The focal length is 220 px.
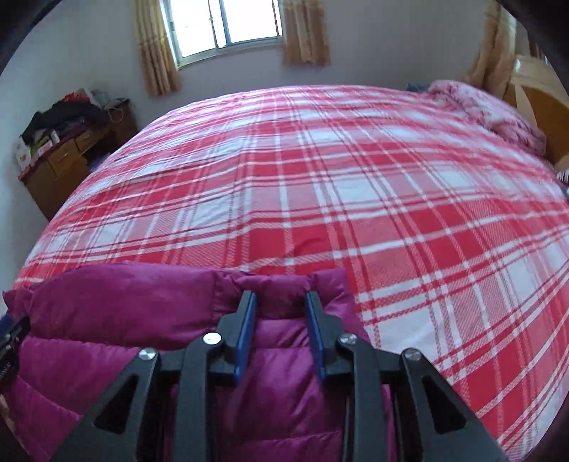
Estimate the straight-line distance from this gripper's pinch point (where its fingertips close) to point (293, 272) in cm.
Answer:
3.5

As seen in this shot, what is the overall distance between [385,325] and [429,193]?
0.583 ft

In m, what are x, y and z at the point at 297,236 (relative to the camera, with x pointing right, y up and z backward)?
(0.016, 0.004, -0.187)

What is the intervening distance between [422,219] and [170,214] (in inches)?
10.86

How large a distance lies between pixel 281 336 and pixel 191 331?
0.177ft

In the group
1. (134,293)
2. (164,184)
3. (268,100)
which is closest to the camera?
(134,293)

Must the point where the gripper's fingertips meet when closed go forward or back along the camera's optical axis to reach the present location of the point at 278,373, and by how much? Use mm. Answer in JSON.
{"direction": "back", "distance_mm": 36}

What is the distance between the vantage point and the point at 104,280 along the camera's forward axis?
12.1 cm

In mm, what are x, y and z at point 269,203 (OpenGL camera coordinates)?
(-9, 39, -223)

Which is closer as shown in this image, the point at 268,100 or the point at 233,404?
the point at 233,404

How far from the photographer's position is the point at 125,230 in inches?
9.02

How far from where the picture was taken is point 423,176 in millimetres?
235

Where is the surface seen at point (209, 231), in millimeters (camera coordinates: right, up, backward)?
(-67, 9, -203)

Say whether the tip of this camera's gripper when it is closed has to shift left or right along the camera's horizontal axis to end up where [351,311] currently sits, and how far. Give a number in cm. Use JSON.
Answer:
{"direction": "right", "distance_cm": 4.3}

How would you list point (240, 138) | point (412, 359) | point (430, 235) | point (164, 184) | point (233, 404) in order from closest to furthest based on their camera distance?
point (412, 359), point (233, 404), point (430, 235), point (164, 184), point (240, 138)

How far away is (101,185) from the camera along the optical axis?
1.159 feet

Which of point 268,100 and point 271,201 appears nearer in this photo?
point 271,201

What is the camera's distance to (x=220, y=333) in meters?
0.08

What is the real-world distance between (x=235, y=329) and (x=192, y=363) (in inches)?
1.03

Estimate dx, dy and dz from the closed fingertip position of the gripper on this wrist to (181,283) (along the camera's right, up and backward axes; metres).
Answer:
(-0.064, 0.009, -0.001)

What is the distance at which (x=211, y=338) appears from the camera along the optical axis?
0.252ft

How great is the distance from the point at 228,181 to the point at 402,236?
20.9cm

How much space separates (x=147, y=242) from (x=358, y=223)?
0.21 metres

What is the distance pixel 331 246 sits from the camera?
0.17 m

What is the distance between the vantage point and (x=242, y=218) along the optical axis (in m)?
0.21

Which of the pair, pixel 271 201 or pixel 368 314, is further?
pixel 271 201

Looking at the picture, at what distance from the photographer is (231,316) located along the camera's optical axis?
0.315 feet
